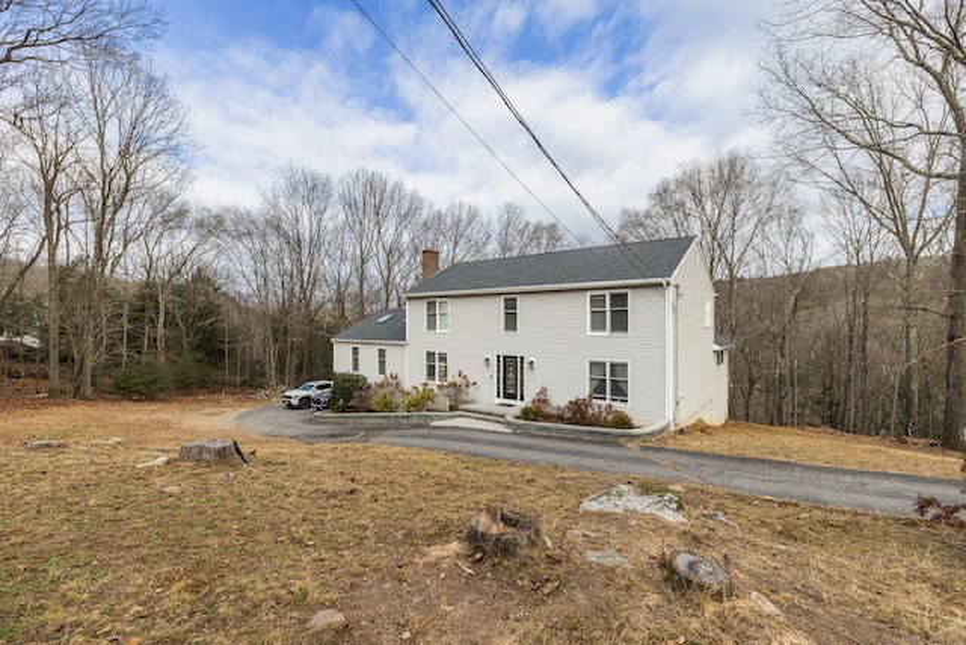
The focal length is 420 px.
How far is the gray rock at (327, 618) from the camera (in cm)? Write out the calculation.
Edge pixels: (307, 623), (347, 621)
Actual size ~ 27.9 cm
Size in the image = sqrt((347 - 307)**2 + (623 - 621)**2) = 40 px
Distance from the camera = focal length * actual size / size in the image = 420 * 27.9 / 40 = 292.9 cm
